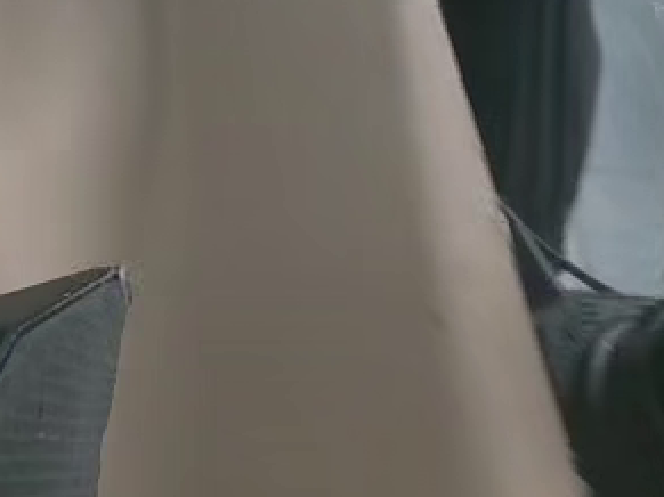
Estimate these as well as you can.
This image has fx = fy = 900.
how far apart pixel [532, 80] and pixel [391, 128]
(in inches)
They're about 18.4 inches apart.

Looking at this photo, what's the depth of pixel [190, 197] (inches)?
Looks like 8.3 inches.

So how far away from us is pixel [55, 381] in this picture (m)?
I'd estimate 0.082 meters.

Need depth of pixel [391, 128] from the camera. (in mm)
I'd estimate 249 millimeters.

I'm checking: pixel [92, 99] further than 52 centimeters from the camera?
No.

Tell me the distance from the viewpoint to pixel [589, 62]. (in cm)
72.4 centimeters.

